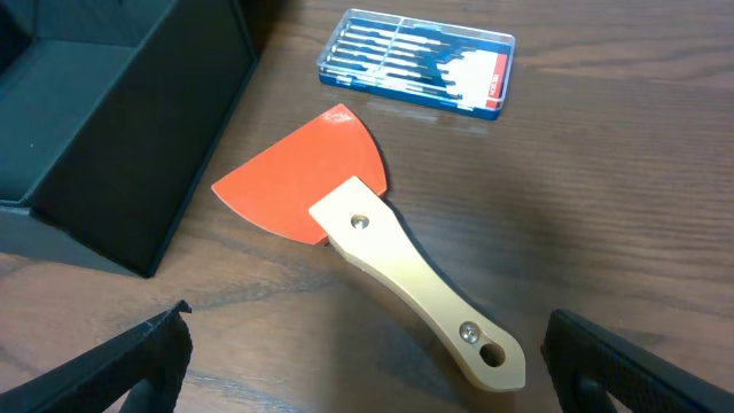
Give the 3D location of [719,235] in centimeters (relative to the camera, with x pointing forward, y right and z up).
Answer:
(20.1, 19.4, -1.7)

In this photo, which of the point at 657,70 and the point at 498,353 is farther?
the point at 657,70

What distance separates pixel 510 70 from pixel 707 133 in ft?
0.423

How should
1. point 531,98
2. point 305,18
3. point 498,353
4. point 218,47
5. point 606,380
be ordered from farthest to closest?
1. point 305,18
2. point 531,98
3. point 218,47
4. point 498,353
5. point 606,380

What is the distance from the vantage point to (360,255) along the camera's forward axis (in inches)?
7.32

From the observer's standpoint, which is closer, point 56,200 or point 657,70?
point 56,200

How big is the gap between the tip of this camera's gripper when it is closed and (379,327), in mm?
92

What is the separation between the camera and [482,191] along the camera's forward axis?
0.724 feet

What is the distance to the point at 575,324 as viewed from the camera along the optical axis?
84 millimetres

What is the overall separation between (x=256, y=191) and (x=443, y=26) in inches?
7.70

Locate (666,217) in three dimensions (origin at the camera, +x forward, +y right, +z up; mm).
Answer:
(208, 171, -7)

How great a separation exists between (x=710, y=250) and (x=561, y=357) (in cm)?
17.7

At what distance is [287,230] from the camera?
0.205 metres

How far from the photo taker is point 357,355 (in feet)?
0.581

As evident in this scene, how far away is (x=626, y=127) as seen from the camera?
0.241 meters

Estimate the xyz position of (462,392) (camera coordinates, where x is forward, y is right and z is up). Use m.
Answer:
(0.167, 0.045, -0.085)

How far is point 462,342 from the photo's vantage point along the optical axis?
163mm

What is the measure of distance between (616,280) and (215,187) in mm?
226

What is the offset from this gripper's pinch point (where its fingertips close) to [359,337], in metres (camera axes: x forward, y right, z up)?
(0.086, -0.002, -0.030)

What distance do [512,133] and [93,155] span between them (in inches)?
8.98

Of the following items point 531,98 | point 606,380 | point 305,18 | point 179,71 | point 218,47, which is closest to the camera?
point 606,380

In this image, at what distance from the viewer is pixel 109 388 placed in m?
0.067

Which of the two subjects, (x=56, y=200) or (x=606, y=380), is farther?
(x=56, y=200)

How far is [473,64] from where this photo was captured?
0.269 metres

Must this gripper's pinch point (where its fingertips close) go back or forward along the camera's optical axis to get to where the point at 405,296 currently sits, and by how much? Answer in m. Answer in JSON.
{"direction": "forward", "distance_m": 0.085}

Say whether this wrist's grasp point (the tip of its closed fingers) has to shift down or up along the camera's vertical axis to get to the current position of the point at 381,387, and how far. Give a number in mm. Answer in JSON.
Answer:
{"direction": "down", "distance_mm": 49}

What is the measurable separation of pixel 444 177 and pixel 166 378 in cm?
17.9
